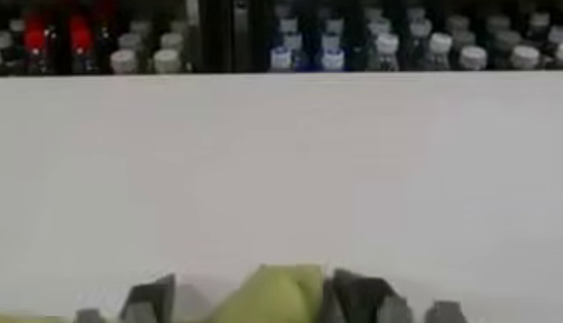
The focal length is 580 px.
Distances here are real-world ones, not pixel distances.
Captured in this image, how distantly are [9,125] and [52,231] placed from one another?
0.342 ft

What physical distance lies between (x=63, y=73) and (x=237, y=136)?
2.342 ft

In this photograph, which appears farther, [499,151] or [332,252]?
[499,151]

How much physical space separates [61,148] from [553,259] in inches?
9.68

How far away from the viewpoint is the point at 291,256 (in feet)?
0.806

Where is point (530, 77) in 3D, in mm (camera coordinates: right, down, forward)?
(158, -53, 376)

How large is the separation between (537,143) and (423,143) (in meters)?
0.061

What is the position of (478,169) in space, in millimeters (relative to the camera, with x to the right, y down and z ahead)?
(99, 4, 298)

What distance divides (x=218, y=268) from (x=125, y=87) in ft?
0.556

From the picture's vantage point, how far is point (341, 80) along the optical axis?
372mm

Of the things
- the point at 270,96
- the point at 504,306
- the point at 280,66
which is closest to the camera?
the point at 504,306

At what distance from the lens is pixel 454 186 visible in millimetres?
285

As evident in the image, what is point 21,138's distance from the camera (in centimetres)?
31.6

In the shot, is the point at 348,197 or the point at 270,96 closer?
the point at 348,197

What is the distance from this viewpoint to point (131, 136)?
12.50 inches

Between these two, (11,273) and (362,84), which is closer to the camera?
(11,273)

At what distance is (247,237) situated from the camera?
255mm

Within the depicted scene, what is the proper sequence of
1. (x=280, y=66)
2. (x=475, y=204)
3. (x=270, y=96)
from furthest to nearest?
(x=280, y=66) > (x=270, y=96) > (x=475, y=204)

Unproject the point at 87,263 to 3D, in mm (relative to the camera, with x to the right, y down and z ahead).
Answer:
(-83, 43, 240)

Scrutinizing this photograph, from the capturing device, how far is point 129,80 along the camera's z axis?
37.0cm

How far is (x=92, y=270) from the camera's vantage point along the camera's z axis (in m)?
0.237

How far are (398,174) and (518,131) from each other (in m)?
0.083

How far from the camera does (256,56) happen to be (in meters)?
0.854
